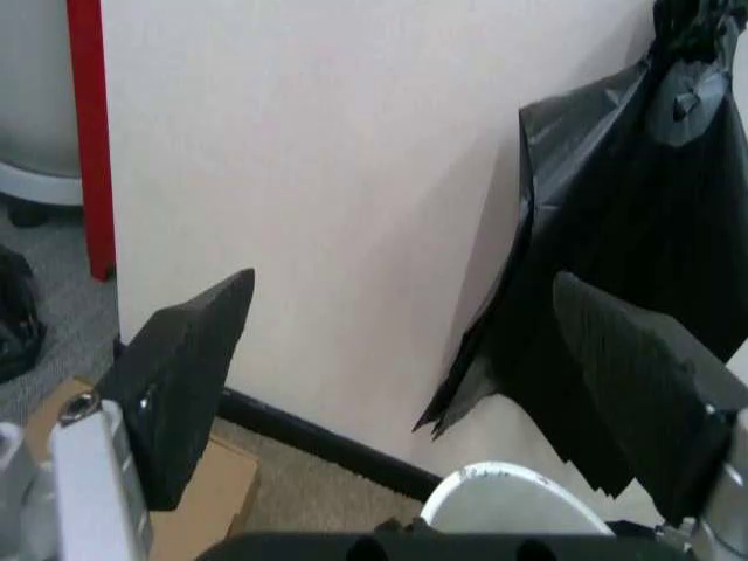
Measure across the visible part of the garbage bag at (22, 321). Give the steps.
Physical size ≈ 19.6 cm
Edges: (22, 257), (22, 373)
Size in the image = 373 - 257 = 116 px
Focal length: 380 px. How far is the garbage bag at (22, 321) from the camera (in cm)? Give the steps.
Distance = focal length · physical size / size in the image = 380 · 19.6 / 116 = 64.2 cm
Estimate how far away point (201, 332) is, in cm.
9.3
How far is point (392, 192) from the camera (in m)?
0.461
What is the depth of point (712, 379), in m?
0.076
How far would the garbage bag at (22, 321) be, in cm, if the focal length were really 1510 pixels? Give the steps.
Distance = focal length · physical size / size in the image = 1510 · 19.6 / 116 = 255.1 cm
